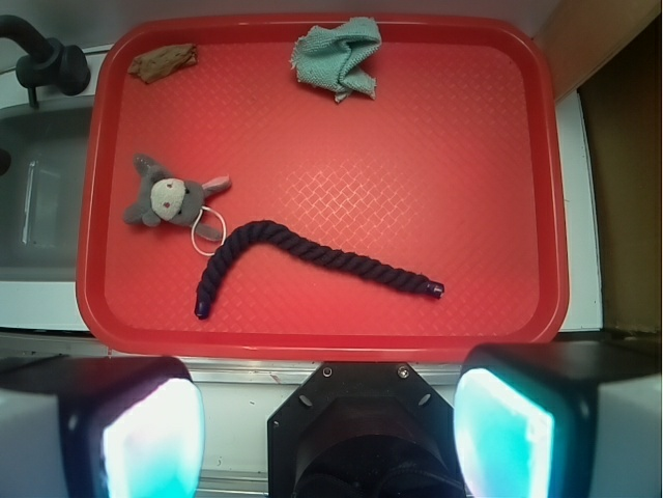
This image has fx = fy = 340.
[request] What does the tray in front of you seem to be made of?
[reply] It seems to be made of plastic.
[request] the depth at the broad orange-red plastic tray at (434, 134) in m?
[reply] 0.305
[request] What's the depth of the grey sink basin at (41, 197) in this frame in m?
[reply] 0.331
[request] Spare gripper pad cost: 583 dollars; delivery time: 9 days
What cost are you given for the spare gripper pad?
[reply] 583 dollars
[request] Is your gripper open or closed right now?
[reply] It's open.
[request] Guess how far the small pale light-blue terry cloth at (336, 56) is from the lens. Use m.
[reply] 0.295
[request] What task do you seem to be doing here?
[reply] I seem to be picking up or sorting small items on a tray.
